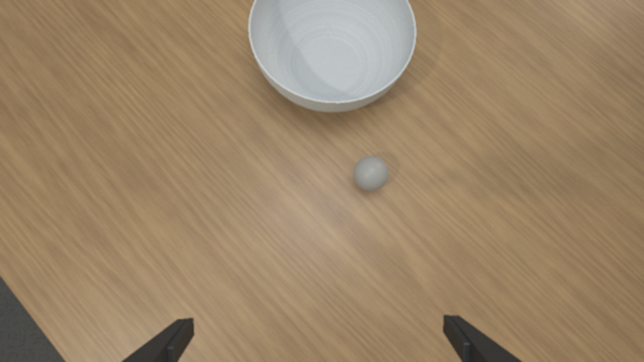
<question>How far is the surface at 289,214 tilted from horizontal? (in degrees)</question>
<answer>0</answer>
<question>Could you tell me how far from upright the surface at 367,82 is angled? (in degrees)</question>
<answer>54</answer>
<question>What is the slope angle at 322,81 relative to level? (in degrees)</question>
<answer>0</answer>
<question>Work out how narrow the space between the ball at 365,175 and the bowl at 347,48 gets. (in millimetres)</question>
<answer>54</answer>
